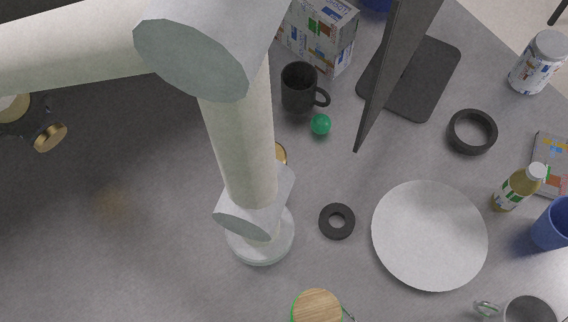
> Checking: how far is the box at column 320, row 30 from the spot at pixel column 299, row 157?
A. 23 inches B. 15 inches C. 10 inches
C.
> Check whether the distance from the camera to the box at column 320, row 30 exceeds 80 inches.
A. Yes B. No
B.
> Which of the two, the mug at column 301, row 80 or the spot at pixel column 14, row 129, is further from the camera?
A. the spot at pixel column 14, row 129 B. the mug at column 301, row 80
B.
